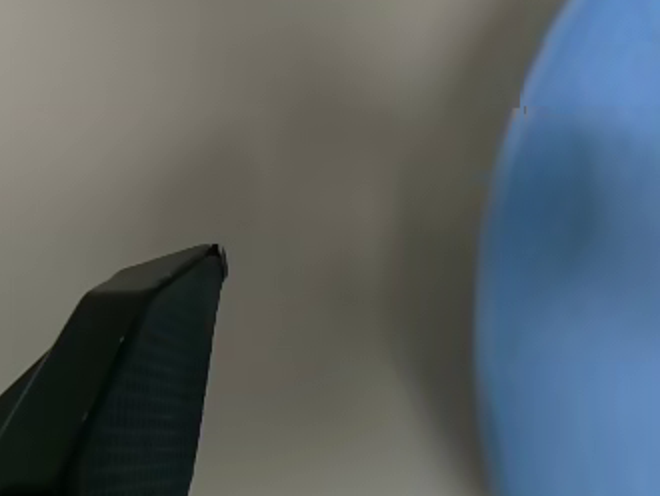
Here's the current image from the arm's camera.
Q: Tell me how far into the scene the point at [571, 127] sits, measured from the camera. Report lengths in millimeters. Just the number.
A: 136
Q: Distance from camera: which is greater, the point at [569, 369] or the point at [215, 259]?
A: point at [569, 369]
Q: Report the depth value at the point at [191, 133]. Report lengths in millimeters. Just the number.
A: 143
